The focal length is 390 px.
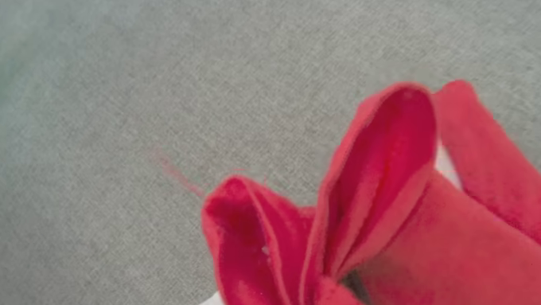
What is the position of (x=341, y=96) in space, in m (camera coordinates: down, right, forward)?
(-0.026, 0.034, 0.193)

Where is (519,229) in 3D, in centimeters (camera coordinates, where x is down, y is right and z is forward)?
(2.7, 9.0, 13.1)

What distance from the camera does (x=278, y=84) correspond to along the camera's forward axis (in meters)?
0.208

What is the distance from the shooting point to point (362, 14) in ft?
0.703

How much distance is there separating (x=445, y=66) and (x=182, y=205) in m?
0.139

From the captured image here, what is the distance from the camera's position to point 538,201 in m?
0.137

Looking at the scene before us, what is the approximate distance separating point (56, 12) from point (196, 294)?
0.229m

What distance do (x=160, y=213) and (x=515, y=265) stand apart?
0.517 feet

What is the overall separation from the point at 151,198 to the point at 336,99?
103 mm

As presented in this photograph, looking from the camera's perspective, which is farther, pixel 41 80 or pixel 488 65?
pixel 41 80

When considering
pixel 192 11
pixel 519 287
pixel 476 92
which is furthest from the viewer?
pixel 192 11

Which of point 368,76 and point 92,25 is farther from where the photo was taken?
point 92,25

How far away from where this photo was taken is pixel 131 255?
19.4cm

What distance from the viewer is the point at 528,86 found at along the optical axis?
0.548 ft

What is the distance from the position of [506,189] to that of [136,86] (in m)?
0.198

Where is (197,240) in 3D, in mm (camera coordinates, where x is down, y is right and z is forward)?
(40, -34, 184)

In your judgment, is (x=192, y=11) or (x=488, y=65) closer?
(x=488, y=65)

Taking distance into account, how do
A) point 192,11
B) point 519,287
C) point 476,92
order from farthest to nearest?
point 192,11 → point 476,92 → point 519,287

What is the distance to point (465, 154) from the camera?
0.151 meters

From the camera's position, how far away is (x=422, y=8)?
20.5 cm

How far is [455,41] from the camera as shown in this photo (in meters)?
0.190

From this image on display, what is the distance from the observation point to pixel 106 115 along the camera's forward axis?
241 mm

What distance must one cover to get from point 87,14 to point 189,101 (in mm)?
116
